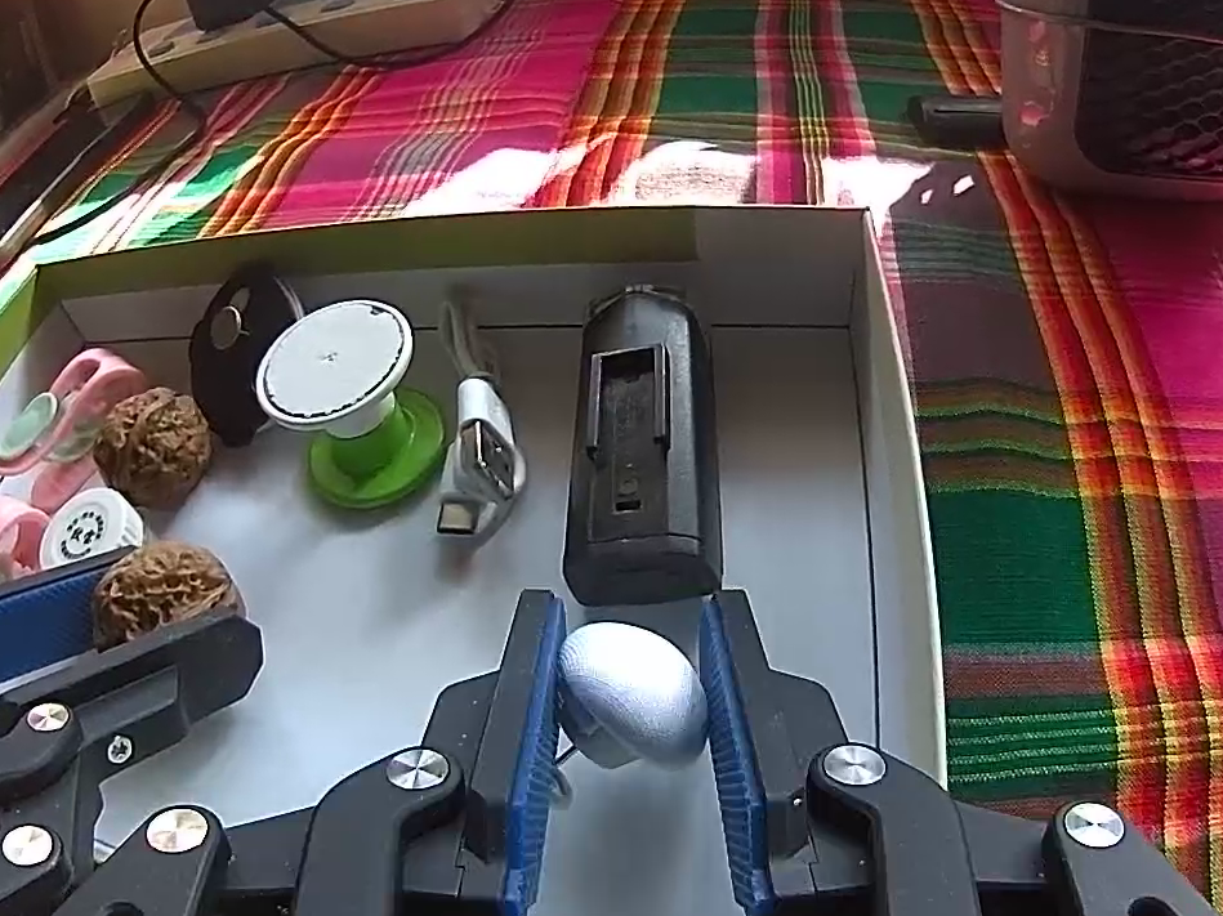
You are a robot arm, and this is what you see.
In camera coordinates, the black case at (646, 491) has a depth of 13.5 centimeters.
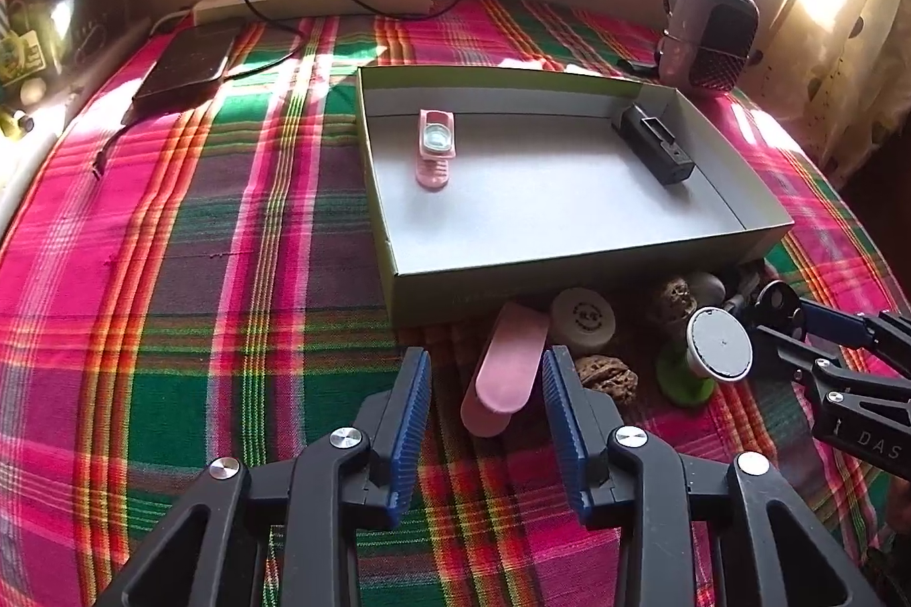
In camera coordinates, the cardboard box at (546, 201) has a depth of 21.4 centimeters.
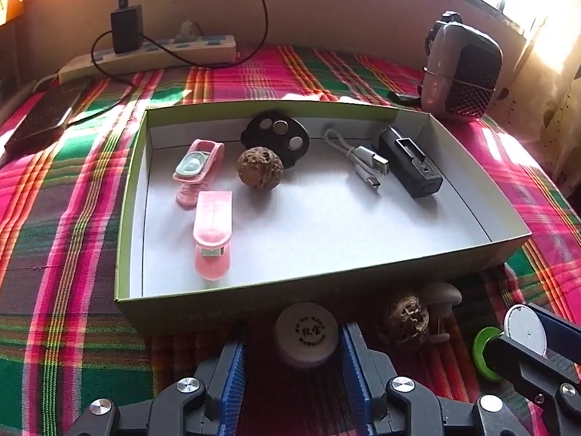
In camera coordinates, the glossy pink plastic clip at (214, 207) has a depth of 13.8 centimeters.
